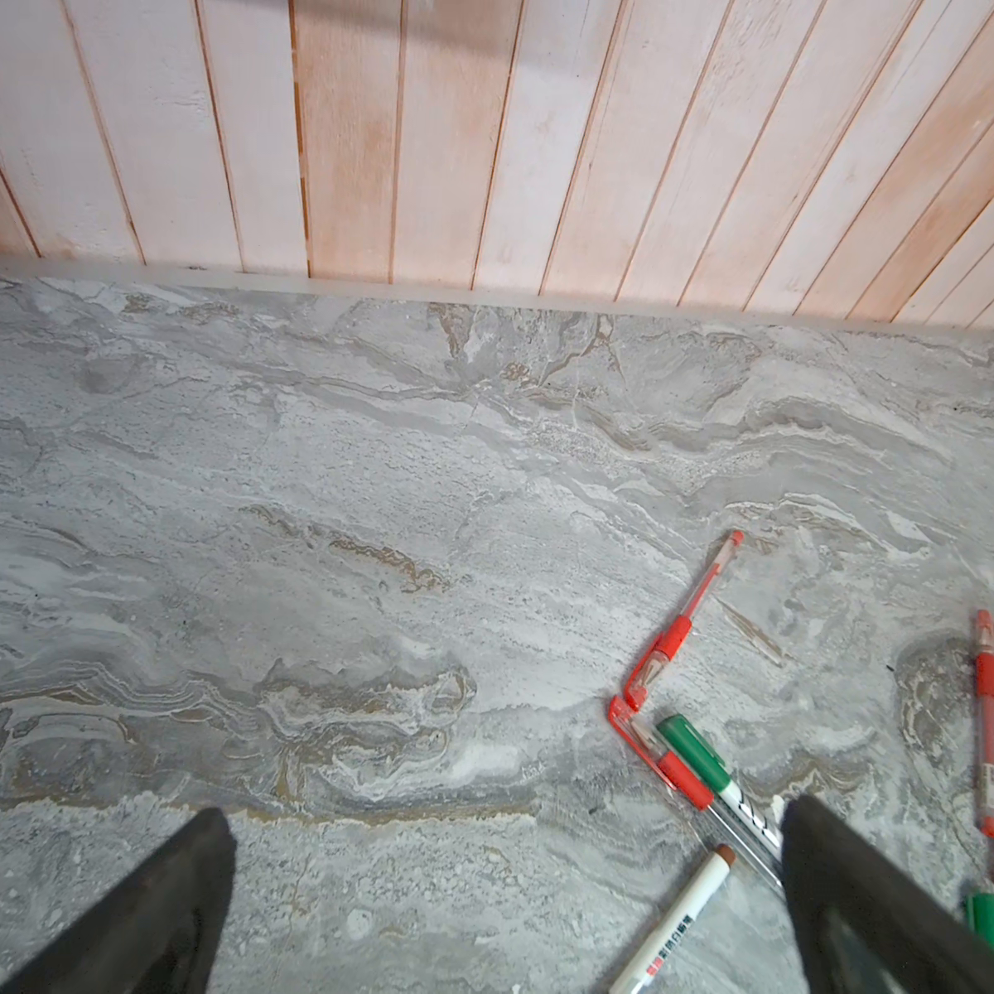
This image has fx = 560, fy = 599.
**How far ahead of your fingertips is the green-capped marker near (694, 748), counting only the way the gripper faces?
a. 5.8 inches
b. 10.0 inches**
a.

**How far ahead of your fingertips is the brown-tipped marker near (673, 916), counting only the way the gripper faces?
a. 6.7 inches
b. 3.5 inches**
b.

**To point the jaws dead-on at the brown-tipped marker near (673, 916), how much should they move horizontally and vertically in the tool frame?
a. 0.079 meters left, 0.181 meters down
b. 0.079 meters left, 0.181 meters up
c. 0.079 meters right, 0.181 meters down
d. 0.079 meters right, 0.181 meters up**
c.

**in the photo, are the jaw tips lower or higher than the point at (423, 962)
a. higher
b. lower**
a.

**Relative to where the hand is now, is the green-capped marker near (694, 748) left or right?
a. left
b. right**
b.

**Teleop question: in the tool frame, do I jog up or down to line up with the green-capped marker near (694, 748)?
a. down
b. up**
a.

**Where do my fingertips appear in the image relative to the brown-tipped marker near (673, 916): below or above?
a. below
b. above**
b.

